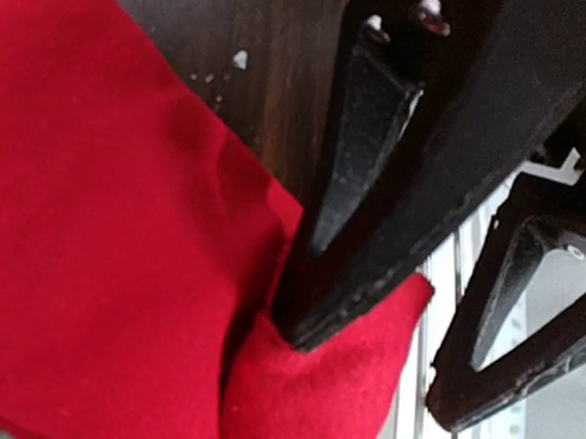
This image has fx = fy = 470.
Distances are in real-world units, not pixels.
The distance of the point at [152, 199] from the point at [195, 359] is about 3.2 centimetres.
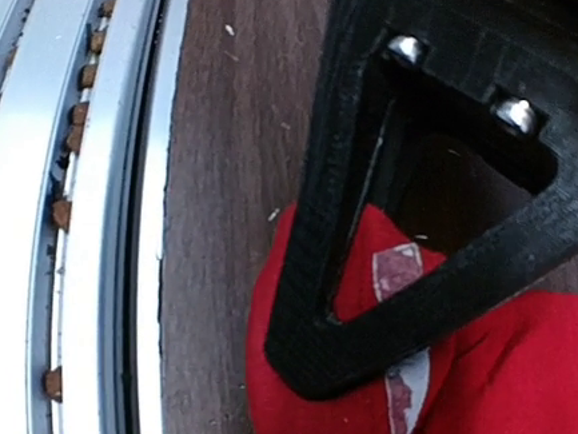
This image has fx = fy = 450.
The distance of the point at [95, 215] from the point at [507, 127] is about 9.6 centimetres.
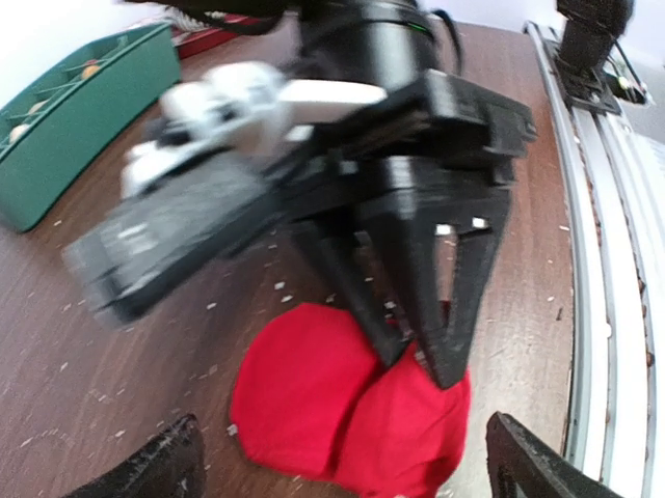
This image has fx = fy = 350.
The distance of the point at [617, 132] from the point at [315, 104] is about 33.5 centimetres.
